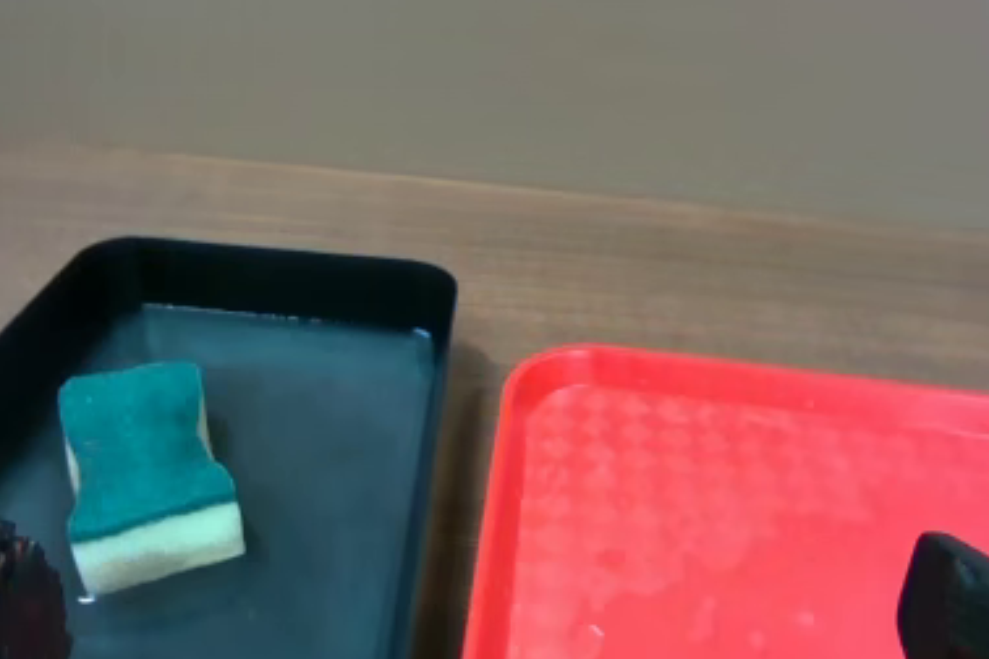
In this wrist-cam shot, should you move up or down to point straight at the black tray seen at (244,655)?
Down
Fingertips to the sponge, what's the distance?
Roughly 21.7 centimetres
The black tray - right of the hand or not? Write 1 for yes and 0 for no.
0
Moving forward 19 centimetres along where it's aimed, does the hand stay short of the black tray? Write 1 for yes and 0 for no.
0
